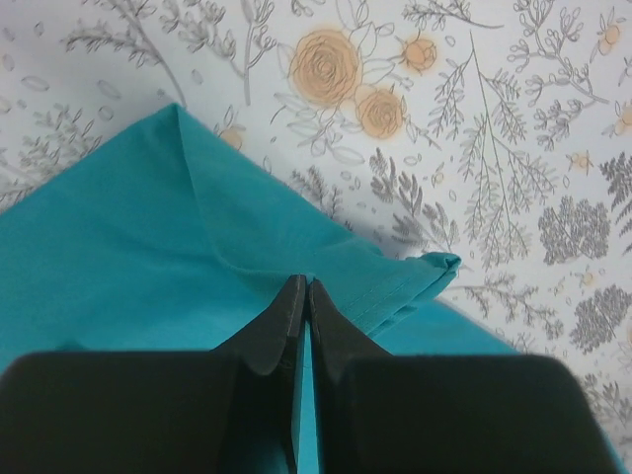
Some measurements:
What's the z-distance of the fabric at pixel (306, 242) from the camera? Roughly is fine. Tell me briefly.
Answer: Estimated at 9 inches.
Please estimate how far the point at (146, 68) lies from the fabric at pixel (306, 242). Roughly is fine. Tell me briefly.
Answer: roughly 5 inches
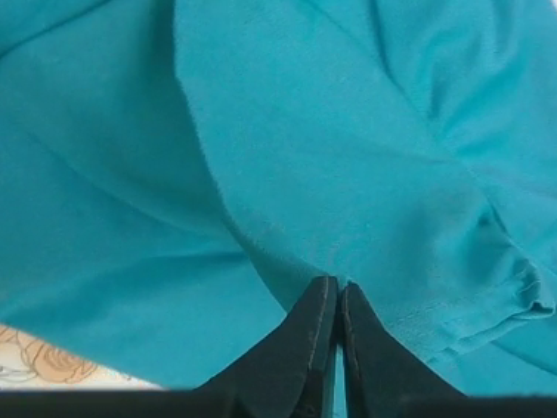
What's the z-distance of the teal cloth at pixel (322, 115) from the camera? Roughly is fine. Tell me briefly.
Answer: Estimated at 8 inches.
Please estimate how far the point at (144, 392) lies from the teal cloth at pixel (322, 115). Roughly is fine. Tell me briefly.
Answer: roughly 7 inches
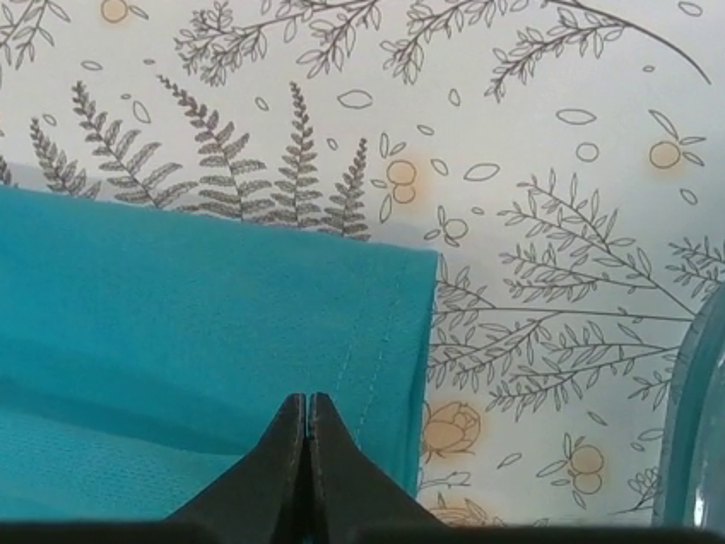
What's the z-distance of the point at (559, 445) from the camera? Roughly is fine. Tell me briefly.
Answer: Estimated at 9 inches.
Please estimate how far the teal cloth at pixel (108, 332) lies from the point at (65, 89). Roughly is fine. Tell me briefly.
Answer: roughly 3 inches
